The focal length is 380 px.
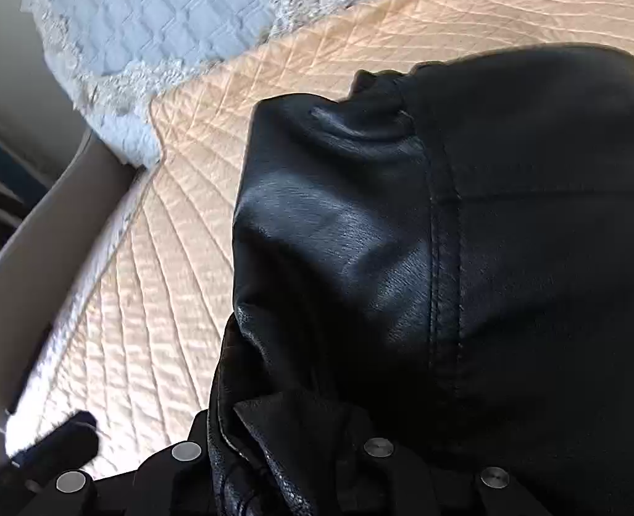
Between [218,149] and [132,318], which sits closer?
[132,318]

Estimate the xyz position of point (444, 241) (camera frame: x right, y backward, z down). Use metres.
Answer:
(0.038, -0.111, -0.005)

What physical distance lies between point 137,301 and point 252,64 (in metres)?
0.317

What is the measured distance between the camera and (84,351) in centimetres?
32.4

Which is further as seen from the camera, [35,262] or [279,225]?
[35,262]

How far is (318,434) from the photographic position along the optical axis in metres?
0.077

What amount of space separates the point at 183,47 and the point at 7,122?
107.0 cm

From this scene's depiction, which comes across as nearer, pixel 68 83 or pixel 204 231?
pixel 204 231

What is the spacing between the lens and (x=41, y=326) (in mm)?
490

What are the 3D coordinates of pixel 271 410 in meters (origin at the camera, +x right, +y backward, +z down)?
(-0.009, -0.077, 0.032)

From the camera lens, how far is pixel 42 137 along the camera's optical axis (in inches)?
43.37

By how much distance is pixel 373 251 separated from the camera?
117mm

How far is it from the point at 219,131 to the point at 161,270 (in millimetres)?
216

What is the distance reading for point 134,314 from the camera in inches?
12.26

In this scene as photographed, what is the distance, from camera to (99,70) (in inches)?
21.10

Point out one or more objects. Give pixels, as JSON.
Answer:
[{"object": "garment", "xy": [557, 251]}]

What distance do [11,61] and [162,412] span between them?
128.7cm

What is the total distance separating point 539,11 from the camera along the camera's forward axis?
27.3cm
